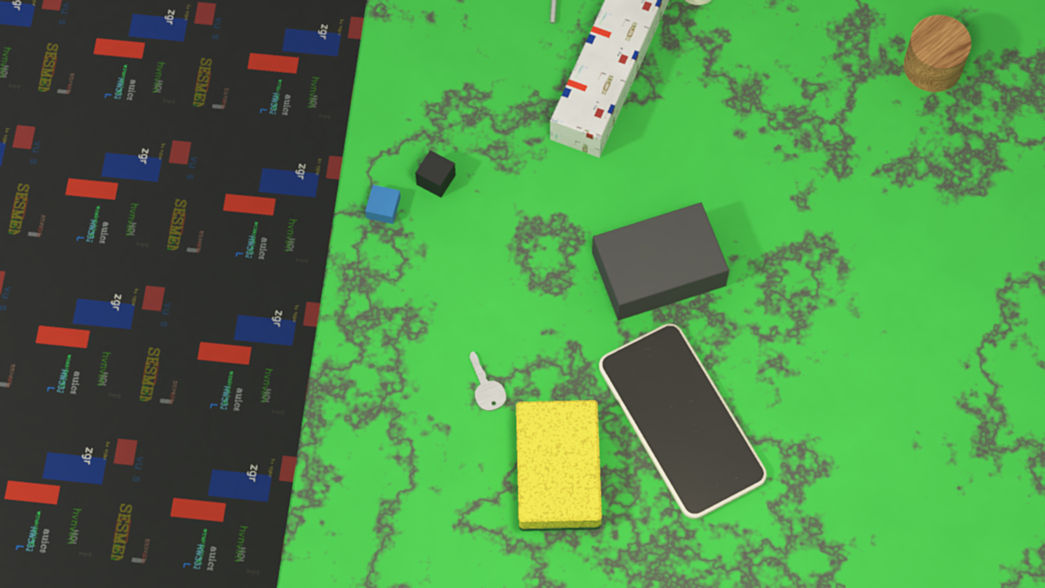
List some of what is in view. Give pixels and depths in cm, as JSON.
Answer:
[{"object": "key", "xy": [487, 389], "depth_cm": 192.6}, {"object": "block", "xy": [383, 204], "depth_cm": 197.6}]

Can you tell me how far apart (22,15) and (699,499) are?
1317 mm

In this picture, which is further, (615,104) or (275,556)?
(275,556)

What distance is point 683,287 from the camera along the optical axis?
193.1 centimetres

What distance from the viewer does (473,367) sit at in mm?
1935

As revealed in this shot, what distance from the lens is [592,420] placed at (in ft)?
6.198

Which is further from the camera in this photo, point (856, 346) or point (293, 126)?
point (293, 126)

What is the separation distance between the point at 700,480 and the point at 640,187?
10.32 inches

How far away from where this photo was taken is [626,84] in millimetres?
2003

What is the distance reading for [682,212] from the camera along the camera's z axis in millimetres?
1950

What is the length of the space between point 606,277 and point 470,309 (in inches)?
4.50

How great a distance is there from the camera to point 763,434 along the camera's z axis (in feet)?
6.280

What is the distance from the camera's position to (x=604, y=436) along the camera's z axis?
1914mm

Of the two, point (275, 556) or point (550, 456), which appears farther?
point (275, 556)

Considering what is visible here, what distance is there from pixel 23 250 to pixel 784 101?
107.5 centimetres

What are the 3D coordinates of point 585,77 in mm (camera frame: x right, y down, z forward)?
(53, -180, 1994)

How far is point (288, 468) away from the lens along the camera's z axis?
2.643m

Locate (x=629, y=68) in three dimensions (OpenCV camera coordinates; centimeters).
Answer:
(8.9, -18.8, 199.7)
